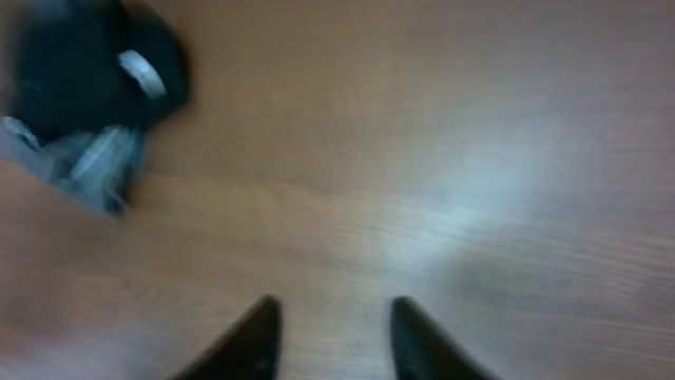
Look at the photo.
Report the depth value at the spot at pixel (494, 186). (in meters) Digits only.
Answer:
0.372
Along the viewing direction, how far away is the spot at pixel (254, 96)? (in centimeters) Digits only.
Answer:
51.3
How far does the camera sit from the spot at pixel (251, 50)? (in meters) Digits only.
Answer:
0.532
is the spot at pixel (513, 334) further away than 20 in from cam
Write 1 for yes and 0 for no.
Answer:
0
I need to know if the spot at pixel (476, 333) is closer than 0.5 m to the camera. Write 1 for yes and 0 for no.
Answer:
1
